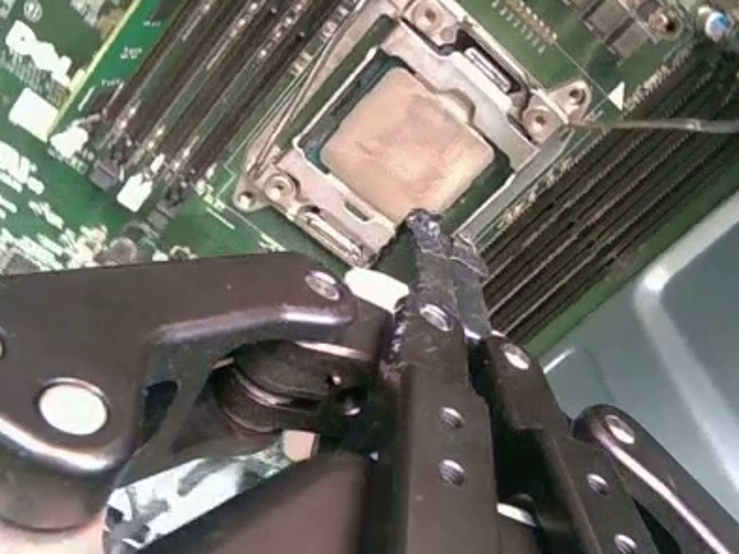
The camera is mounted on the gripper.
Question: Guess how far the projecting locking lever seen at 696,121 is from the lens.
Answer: Somewhere near 23.2 cm.

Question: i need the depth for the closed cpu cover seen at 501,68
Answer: Roughly 22.5 cm from the viewpoint.

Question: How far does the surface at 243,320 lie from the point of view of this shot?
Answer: About 9.6 cm.

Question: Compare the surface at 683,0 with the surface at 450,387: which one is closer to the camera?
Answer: The surface at 450,387 is closer to the camera.

